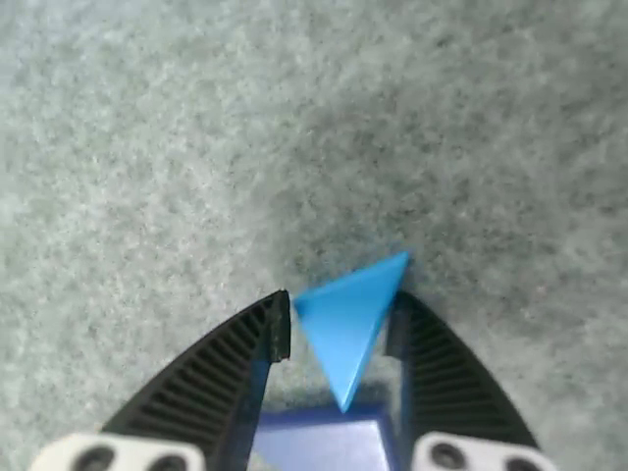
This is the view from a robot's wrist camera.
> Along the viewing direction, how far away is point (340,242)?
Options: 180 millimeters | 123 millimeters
123 millimeters
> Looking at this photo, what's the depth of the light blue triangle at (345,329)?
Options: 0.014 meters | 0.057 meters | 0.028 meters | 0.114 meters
0.114 meters
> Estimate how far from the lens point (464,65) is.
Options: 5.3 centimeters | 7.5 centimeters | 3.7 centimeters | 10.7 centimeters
10.7 centimeters
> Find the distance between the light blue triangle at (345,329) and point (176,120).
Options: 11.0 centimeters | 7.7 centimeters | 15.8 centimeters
7.7 centimeters
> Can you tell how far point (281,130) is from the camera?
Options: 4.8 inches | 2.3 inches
4.8 inches
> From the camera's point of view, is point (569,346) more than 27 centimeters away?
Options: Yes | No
No
